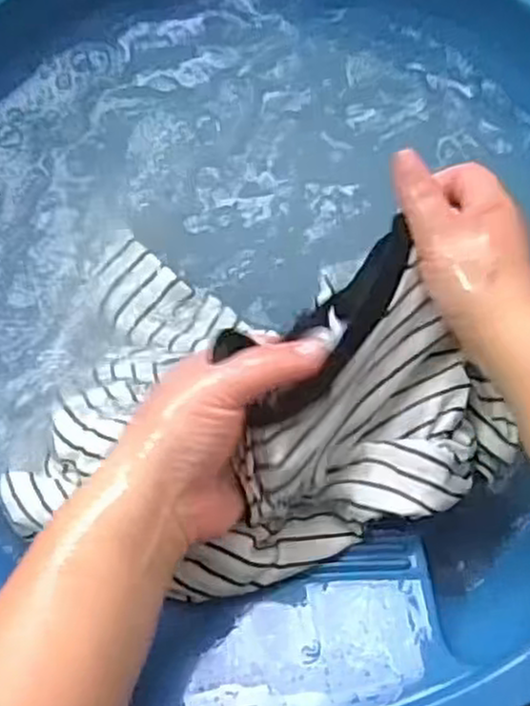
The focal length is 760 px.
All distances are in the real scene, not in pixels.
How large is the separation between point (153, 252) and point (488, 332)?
210 mm

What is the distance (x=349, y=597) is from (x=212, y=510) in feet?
0.32

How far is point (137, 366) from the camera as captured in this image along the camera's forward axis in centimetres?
45.0

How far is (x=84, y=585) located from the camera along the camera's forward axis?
0.28 meters

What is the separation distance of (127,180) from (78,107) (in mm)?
59

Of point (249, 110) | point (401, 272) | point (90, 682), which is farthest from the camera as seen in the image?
point (249, 110)

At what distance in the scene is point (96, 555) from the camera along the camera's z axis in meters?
0.29

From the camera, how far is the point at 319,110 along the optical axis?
19.83 inches

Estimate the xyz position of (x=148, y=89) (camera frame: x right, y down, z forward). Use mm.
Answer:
(-74, -160, 503)

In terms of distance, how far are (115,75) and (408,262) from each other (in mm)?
231

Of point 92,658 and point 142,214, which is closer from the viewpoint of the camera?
point 92,658

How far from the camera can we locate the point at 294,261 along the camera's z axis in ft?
1.57

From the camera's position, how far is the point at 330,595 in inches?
14.87

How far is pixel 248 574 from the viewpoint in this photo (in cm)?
36.9

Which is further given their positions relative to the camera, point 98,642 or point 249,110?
point 249,110

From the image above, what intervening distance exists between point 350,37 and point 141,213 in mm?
177

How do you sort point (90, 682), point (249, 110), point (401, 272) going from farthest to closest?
point (249, 110), point (401, 272), point (90, 682)

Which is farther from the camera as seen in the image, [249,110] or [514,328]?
[249,110]

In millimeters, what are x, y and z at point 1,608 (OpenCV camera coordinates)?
(-104, 102, 285)

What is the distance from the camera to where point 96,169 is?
48.8 centimetres

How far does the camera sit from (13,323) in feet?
1.52

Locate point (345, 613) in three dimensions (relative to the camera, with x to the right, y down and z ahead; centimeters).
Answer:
(4.1, 13.5, 37.1)

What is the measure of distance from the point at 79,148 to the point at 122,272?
85 millimetres
